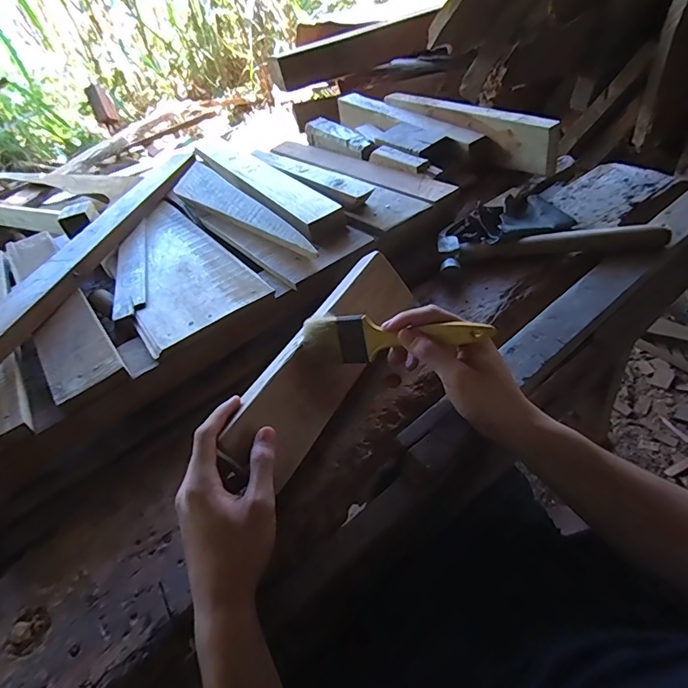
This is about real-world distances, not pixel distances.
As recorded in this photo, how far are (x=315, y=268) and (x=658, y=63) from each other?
1065 millimetres

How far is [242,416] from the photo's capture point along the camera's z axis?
1.294ft

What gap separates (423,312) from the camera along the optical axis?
39.8 cm

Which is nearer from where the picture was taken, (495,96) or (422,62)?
(495,96)

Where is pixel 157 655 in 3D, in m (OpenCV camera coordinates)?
(-0.141, 0.235, 0.351)

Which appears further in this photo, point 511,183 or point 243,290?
point 511,183

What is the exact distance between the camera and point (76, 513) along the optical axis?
0.442 meters

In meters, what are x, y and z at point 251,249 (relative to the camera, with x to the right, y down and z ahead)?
(-0.127, -0.131, 0.620)

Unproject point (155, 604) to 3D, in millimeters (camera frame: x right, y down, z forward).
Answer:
(-152, 209, 372)

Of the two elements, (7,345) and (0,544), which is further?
(7,345)

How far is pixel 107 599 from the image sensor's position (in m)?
0.383

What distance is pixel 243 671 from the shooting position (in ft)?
1.036

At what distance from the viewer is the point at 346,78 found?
5.955 ft

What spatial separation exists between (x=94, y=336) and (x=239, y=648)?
35.6 centimetres

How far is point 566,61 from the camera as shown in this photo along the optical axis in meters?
1.126

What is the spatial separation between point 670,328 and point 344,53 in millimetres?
1506

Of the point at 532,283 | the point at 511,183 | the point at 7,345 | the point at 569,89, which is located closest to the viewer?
the point at 7,345

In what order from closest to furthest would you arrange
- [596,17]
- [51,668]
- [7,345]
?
[51,668] → [7,345] → [596,17]

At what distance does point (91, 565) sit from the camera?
0.405m

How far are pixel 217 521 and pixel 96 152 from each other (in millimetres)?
2123

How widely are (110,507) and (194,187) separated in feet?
1.651

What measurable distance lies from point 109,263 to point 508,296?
1.865 ft

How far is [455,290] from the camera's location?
57.0 cm
